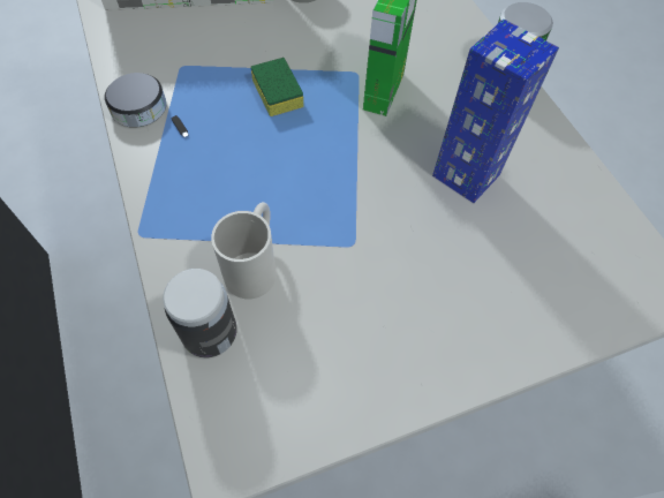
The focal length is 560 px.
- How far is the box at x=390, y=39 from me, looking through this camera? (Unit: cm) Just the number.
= 72.0
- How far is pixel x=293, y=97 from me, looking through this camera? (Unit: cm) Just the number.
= 81.6
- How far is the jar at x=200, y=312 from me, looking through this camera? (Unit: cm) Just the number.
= 55.8
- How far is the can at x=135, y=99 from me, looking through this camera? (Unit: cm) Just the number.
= 79.9
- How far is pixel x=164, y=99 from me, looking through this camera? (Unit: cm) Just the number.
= 82.3
